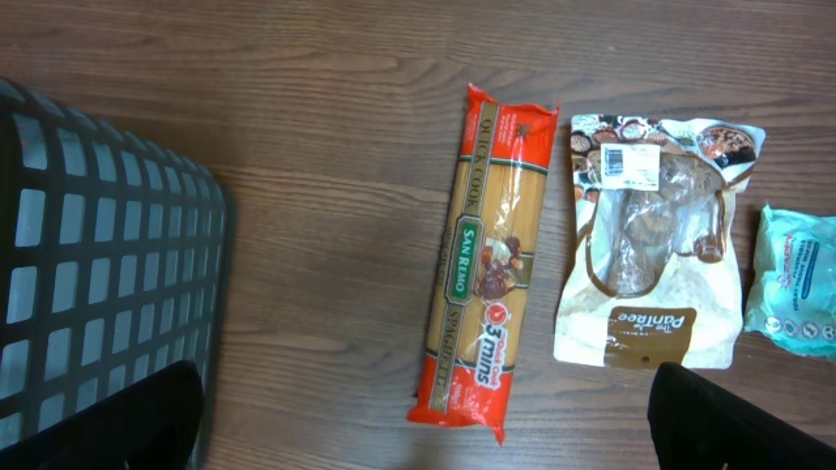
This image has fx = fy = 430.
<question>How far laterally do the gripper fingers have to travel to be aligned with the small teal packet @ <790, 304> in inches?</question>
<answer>12.4 inches to the right</answer>
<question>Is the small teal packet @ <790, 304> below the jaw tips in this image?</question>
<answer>no</answer>
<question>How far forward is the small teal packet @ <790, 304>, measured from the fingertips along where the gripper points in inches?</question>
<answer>8.9 inches</answer>
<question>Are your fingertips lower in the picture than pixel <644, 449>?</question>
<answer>no</answer>
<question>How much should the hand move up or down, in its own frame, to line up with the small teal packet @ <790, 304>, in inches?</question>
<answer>5.4 inches down</answer>
